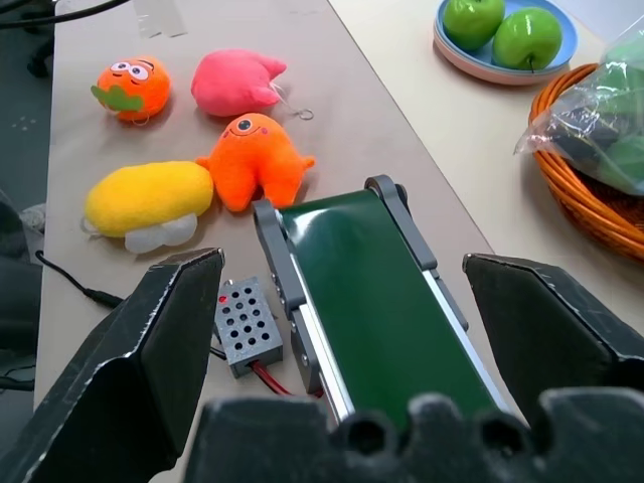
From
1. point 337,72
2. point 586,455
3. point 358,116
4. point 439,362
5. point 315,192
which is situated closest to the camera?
point 586,455

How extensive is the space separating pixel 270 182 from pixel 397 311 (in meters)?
0.17

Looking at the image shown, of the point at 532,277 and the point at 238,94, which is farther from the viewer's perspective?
the point at 238,94

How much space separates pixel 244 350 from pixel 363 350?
8.3 cm

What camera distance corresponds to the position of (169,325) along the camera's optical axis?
6.6cm

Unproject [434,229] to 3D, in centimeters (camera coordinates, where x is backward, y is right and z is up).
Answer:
(-37.6, 11.1, 1.0)

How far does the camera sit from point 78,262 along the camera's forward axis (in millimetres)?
326

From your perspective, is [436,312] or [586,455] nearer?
[586,455]

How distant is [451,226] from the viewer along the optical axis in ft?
1.25

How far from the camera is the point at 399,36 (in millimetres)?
578

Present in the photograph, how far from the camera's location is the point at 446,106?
0.49 metres

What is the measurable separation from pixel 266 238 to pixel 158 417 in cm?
21.9

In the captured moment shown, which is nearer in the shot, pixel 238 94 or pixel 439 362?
pixel 439 362

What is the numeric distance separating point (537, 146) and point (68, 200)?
1.415 ft

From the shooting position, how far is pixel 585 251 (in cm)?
37.1

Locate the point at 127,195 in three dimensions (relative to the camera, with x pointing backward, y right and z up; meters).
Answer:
(-0.317, -0.153, 0.036)

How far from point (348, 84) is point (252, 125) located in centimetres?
19.0

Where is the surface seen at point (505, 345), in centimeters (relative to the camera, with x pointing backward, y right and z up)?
(-8.6, 4.1, -2.3)

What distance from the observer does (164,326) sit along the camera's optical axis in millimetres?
64

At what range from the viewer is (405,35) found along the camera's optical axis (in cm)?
58.0

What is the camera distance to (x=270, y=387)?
276 mm

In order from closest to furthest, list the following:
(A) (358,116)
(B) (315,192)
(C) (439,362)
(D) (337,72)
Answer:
(C) (439,362) < (B) (315,192) < (A) (358,116) < (D) (337,72)

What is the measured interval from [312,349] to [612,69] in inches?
13.44
